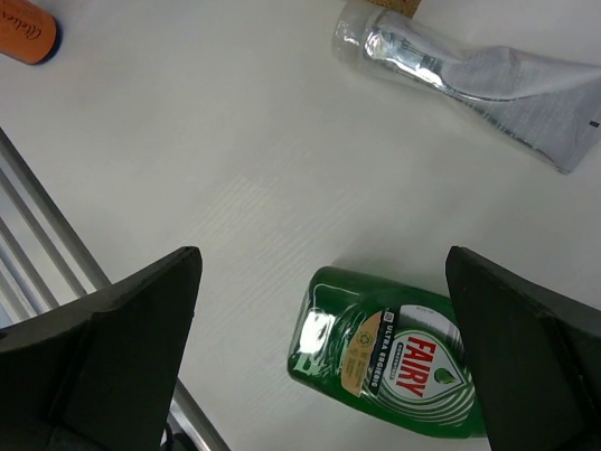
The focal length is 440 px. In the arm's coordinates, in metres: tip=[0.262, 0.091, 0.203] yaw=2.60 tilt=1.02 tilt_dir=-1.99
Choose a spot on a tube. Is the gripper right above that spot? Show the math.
Tube: pixel (550, 103)
Going straight down, the gripper lands at: (378, 259)
Gap right in the image ≈ 0.122 m
Gap up in the image ≈ 0.102 m
Image right, in the arm's axes = (cos(yaw), sin(yaw)) = (cos(2.60), sin(2.60)) = (-0.857, 0.516)
Image up, in the arm's axes = (-sin(yaw), cos(yaw)) = (-0.516, -0.857)
Move = gap right × image right + gap up × image up = 0.122 × (-0.857, 0.516) + 0.102 × (-0.516, -0.857) = (-0.157, -0.024) m
New position = tip + move = (0.262, 0.091) + (-0.157, -0.024) = (0.105, 0.067) m
Distance to move = √((-0.157)² + (-0.024)²) = 0.159 m
Lined up (within 0.02 m)? 0.159 ≥ 0.02, so no
